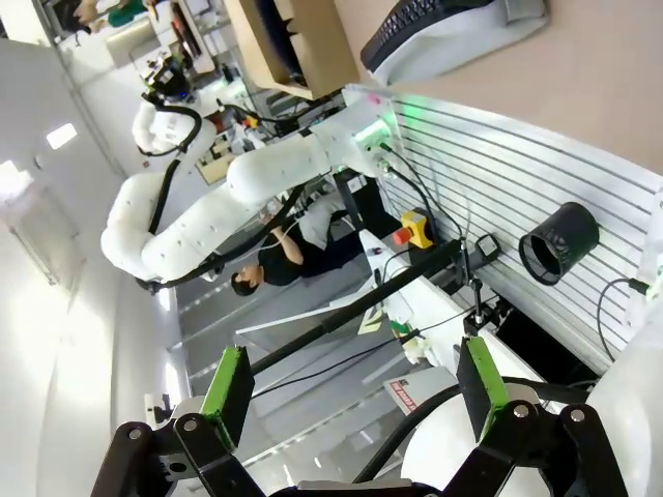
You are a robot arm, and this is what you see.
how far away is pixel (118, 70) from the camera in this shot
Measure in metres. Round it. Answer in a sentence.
The distance between the lens and pixel (118, 70) is 4.65 m.
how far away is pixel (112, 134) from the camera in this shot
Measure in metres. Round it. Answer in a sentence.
The distance between the lens and pixel (112, 134) is 4.96 m.
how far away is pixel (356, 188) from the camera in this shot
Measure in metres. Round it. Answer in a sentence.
The distance between the lens and pixel (356, 188) is 2.26 m.
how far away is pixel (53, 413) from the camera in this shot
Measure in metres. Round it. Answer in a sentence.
The distance between the lens and pixel (53, 413) is 1.56 m.
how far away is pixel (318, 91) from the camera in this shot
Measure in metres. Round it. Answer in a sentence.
The distance between the lens and pixel (318, 91) is 0.53 m.
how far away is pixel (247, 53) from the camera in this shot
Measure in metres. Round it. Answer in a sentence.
The distance between the lens and pixel (247, 53) is 0.71 m.
